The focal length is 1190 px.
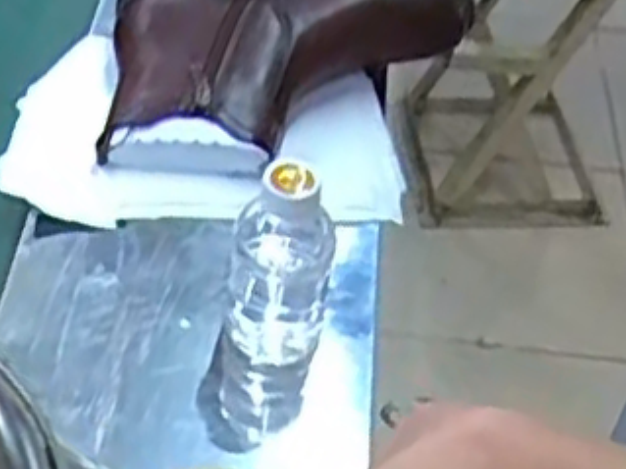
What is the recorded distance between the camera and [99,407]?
69.7cm

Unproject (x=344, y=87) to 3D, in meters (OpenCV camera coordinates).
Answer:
(0.025, -0.118, 0.961)

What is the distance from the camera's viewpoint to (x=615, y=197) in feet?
7.89

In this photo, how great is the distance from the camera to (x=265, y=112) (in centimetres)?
86.1

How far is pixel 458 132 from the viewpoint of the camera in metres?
2.33

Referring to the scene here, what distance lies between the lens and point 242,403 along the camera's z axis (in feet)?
2.50

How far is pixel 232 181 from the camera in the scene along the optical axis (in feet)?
2.73

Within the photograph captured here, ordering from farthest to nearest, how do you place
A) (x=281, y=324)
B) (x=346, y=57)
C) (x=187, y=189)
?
(x=346, y=57)
(x=187, y=189)
(x=281, y=324)

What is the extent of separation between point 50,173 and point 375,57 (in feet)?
1.02

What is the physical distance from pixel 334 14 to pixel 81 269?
31.7 centimetres

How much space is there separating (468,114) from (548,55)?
0.20 meters

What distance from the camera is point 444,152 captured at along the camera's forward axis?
7.726 ft

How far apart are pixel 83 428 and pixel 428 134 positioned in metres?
1.74

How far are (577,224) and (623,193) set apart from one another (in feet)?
1.17

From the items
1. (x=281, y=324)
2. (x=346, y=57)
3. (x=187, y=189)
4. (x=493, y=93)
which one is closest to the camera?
(x=281, y=324)

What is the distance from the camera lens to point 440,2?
37.37 inches

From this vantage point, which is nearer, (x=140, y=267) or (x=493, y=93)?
(x=140, y=267)

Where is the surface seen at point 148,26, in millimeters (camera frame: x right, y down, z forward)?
(-128, -161, 919)

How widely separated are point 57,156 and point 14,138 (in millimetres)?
49

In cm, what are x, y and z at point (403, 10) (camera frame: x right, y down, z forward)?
(7.1, -17.7, 95.0)

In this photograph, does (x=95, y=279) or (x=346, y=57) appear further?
(x=346, y=57)

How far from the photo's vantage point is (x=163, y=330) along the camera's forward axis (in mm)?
745

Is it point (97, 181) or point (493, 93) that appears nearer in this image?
point (97, 181)
